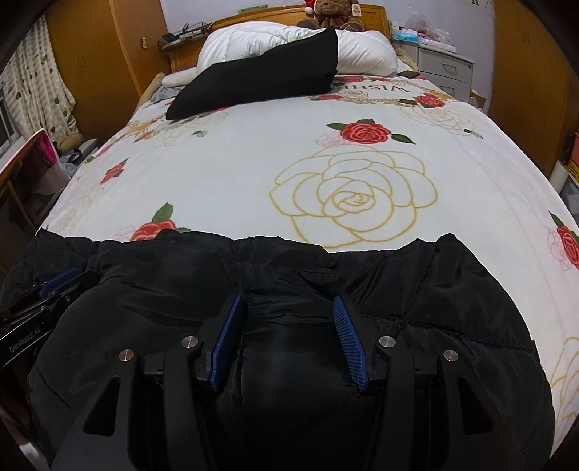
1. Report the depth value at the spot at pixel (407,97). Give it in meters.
The camera is 0.463 meters from the spot at pixel (407,97).
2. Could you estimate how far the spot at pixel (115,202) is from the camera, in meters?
0.307 meters, roughly.
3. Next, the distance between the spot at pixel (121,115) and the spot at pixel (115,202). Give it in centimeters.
They're about 118.2 centimeters apart.
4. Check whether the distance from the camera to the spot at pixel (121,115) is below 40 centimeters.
no
